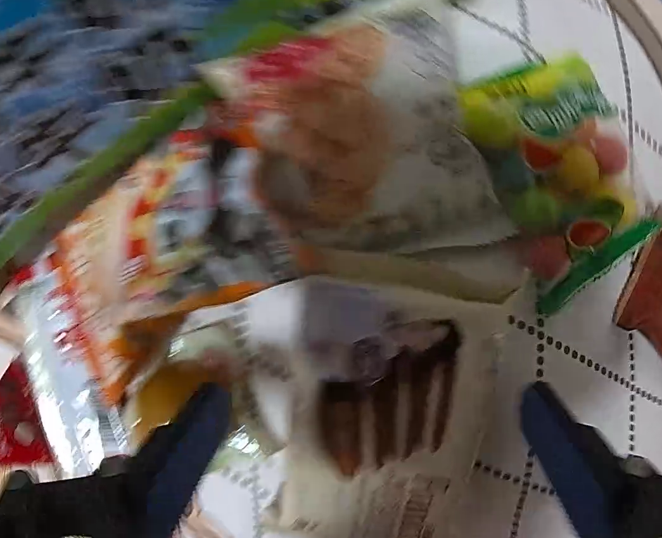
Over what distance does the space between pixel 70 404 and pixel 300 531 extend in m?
0.107

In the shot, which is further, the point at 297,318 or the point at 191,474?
the point at 297,318

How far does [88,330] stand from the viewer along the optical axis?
5.08 inches

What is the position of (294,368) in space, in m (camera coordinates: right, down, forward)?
(-0.011, 0.030, 0.116)

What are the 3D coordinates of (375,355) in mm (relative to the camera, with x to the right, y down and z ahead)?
(13, 25, 112)

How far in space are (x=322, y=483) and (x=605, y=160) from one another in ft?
0.485

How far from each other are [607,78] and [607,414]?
13.3 cm

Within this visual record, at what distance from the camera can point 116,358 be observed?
12.7 cm

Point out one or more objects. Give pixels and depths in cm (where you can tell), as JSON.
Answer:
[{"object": "white bread packet", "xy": [363, 149]}, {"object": "red packet", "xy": [6, 422]}, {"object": "orange-and-white packet", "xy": [136, 238], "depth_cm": 12.3}, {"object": "green candy bag", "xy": [553, 161], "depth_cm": 10.8}]

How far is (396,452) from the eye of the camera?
0.113 m

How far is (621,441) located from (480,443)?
6.7 cm

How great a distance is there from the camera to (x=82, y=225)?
0.419 feet

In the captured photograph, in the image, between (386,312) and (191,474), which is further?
(386,312)

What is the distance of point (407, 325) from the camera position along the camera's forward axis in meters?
0.111

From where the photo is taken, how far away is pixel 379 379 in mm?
113

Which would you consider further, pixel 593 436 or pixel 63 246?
pixel 63 246

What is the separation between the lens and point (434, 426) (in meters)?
0.111

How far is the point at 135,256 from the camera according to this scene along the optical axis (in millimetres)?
123
